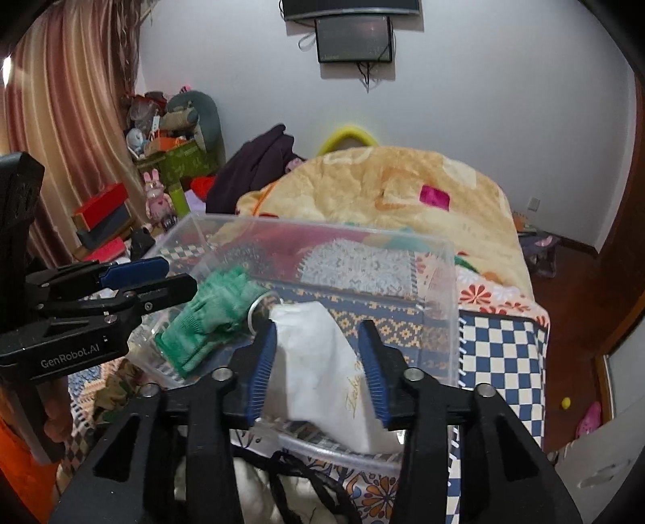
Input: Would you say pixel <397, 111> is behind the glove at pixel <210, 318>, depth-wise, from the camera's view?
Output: Yes.
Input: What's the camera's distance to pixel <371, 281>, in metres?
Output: The depth is 0.227 m.
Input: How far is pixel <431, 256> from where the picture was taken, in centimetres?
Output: Depth: 18.3 cm.
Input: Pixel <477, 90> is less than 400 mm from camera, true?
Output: No.
